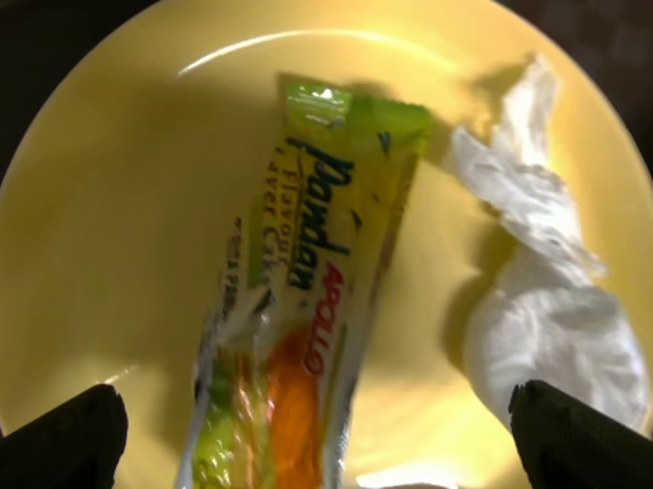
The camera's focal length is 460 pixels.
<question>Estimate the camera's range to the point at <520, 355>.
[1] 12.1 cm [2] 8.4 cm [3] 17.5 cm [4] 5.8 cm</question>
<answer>1</answer>
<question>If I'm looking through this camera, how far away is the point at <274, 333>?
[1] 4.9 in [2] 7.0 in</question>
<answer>1</answer>
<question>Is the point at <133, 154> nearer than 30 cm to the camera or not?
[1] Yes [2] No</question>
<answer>1</answer>
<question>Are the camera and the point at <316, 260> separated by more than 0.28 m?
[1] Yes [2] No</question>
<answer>2</answer>
